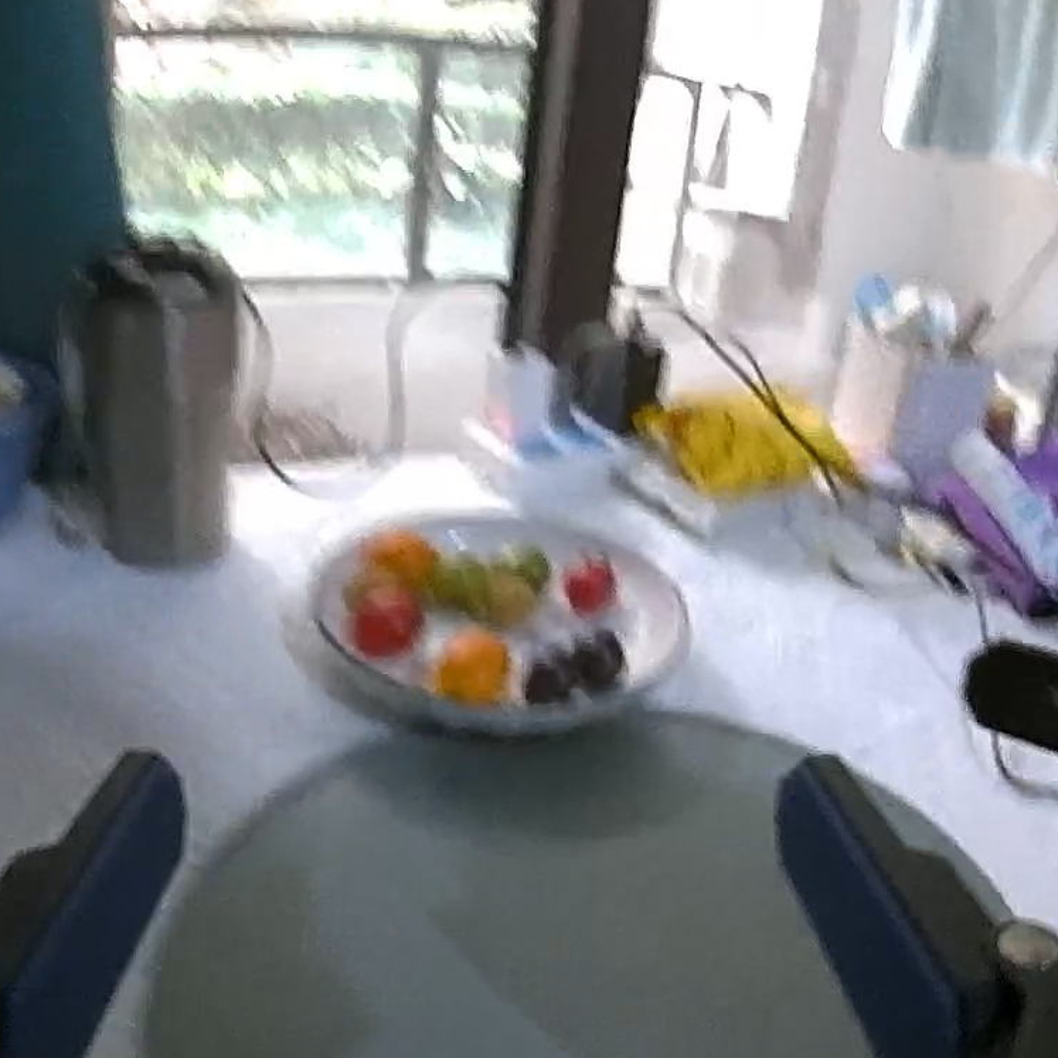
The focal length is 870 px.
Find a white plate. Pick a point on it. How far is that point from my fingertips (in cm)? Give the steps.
Where the fingertips would meet: at (468, 764), depth ≈ 13.1 cm
White plate: at (647, 616), depth ≈ 42.7 cm
Forward = object depth - fingertip depth = 42.7 - 13.1 = 29.6 cm
Right of the fingertips ≈ 8.9 cm
Down from the fingertips ≈ 0.5 cm
Distance = √(forward² + right² + down²) = √(29.6² + 8.9² + 0.5²) = 30.9 cm
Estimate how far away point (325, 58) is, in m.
1.788
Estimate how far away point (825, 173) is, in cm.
208.0
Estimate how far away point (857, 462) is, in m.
0.586
